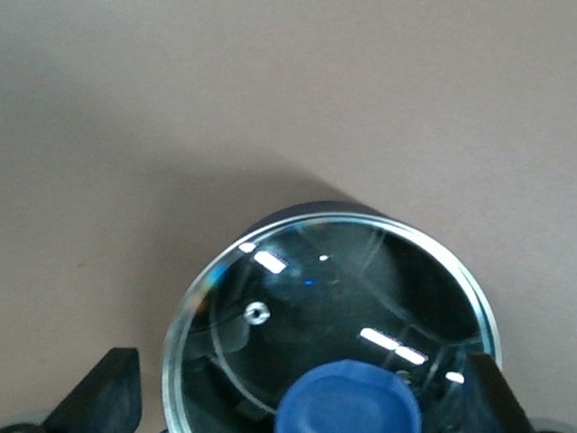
The point at column 300, row 276 appears at a camera distance of 0.325 metres.
distance from the point at column 300, row 276 to the point at column 454, row 41 is roughly 0.177 metres
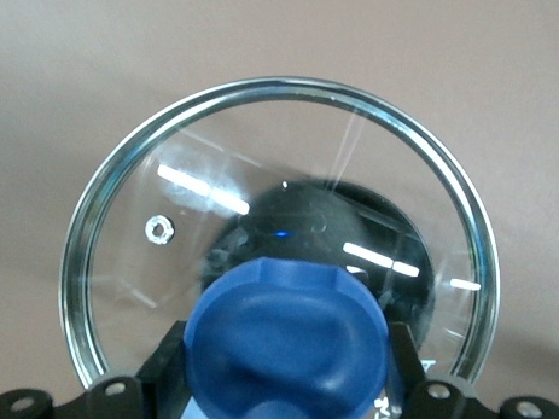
The point at column 234, row 33 appears at a camera distance of 0.392 metres.
distance from the point at column 321, row 74 to the point at column 234, row 33 is roughly 0.081 metres
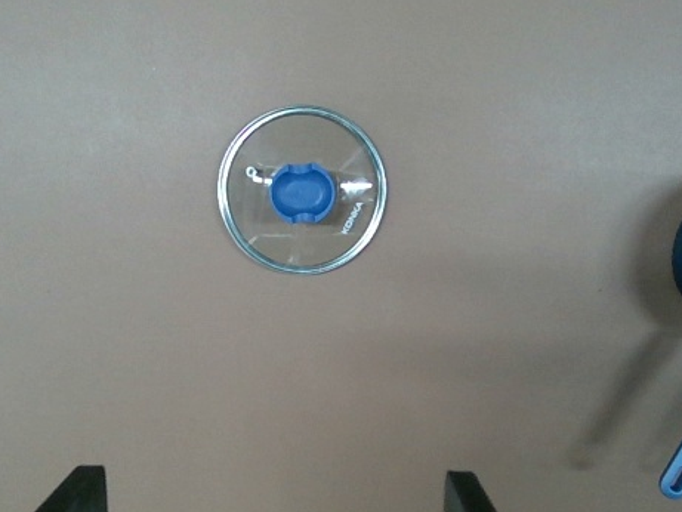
The point at column 375, row 423 appears at a camera distance of 0.641 metres.
distance from the point at column 555, row 418 to the point at column 370, row 218 is roughly 0.311 metres
